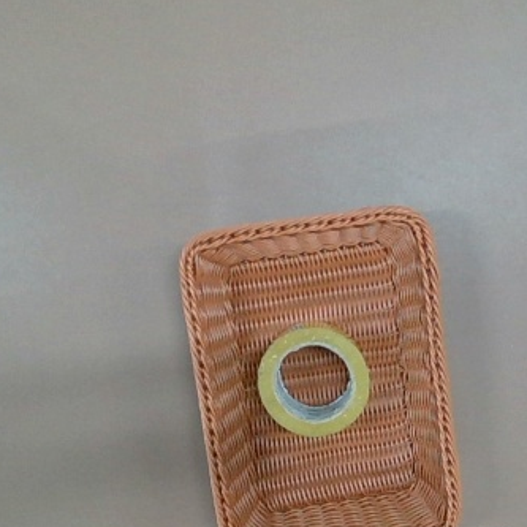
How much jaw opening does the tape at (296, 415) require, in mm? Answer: 111
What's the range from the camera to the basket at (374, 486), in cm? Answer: 67.2
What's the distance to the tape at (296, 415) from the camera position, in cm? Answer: 62.6
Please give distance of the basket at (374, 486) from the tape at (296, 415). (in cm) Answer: 12.7
